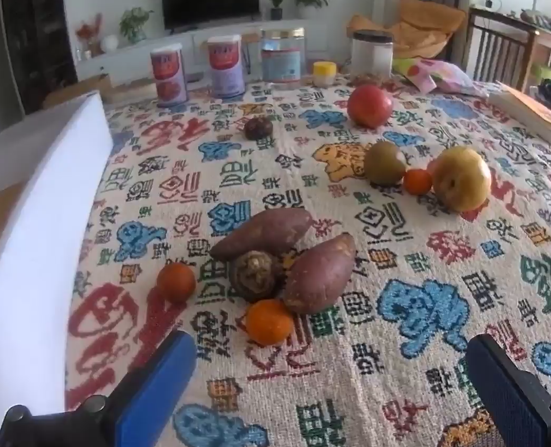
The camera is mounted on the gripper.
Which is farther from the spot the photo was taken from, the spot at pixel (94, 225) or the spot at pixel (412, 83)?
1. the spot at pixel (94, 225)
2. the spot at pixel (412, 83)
2.
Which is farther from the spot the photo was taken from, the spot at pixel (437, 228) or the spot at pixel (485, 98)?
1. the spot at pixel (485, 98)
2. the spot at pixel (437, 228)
1.
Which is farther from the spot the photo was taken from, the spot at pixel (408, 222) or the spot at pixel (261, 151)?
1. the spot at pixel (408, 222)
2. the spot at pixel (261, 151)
2.
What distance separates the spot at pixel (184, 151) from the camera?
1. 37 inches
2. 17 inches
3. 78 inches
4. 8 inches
2.
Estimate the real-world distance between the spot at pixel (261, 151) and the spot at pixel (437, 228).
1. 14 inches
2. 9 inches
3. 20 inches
2.
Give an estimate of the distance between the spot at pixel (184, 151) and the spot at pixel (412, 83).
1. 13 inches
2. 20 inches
2.
